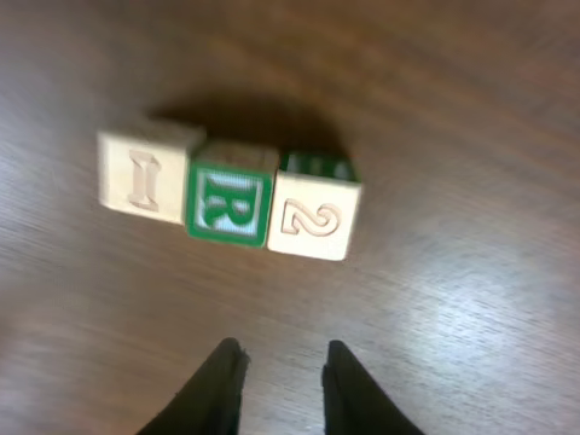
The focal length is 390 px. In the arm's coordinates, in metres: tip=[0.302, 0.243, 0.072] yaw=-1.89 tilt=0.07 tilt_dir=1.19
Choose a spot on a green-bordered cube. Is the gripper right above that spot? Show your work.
Green-bordered cube: at (233, 167)
Where the gripper would land: (291, 249)
Error right in the image ≈ -0.020 m
Error up in the image ≈ 0.030 m
Image right, in the arm's axes = (cos(yaw), sin(yaw)) = (cos(-1.89), sin(-1.89)) = (-0.314, -0.949)
Image up, in the arm's axes = (-sin(yaw), cos(yaw)) = (0.949, -0.314)
Move = error right × image right + error up × image up = -0.020 × (-0.314, -0.949) + 0.030 × (0.949, -0.314) = (0.035, 0.010) m
New position = tip + move = (0.302, 0.243) + (0.035, 0.010) = (0.337, 0.253) m
Distance to move = √(0.035² + 0.010²) = 0.036 m
Lined up (within 0.02 m)? 0.036 ≥ 0.02, so no
